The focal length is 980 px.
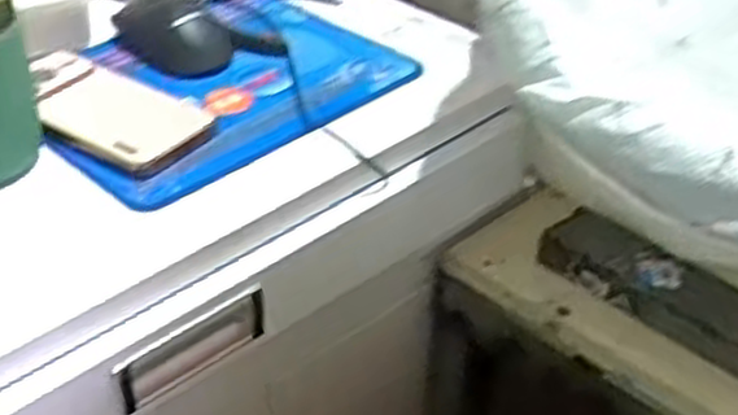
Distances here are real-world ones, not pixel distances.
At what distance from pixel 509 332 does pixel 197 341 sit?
25.1 centimetres

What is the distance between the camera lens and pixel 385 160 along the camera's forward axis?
0.65m

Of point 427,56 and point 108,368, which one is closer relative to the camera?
point 108,368

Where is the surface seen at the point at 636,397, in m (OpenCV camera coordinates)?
(0.173, 0.126, 0.660)

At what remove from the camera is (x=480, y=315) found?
727 millimetres

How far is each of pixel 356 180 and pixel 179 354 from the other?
0.16 meters

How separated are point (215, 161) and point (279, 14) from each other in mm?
210

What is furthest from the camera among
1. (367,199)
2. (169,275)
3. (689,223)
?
(367,199)

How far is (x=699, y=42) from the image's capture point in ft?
2.04

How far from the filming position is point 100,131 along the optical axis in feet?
2.06

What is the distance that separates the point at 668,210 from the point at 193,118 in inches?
11.95

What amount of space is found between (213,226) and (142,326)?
7.4 centimetres

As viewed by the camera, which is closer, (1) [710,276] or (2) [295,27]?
(1) [710,276]

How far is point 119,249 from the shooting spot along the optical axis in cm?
56.2

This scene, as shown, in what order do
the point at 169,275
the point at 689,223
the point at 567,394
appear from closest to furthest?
the point at 689,223, the point at 169,275, the point at 567,394

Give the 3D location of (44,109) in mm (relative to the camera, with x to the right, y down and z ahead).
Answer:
(-218, -66, 645)

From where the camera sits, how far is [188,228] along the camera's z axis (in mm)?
576

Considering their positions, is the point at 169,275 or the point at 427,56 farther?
the point at 427,56

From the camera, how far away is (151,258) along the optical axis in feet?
1.83

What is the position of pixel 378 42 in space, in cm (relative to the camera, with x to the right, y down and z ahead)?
(0.4, -12.5, 77.5)

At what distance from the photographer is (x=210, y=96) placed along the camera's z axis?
68.1 cm

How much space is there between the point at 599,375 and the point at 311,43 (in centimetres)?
31.4

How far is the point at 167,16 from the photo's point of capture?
72.0 centimetres
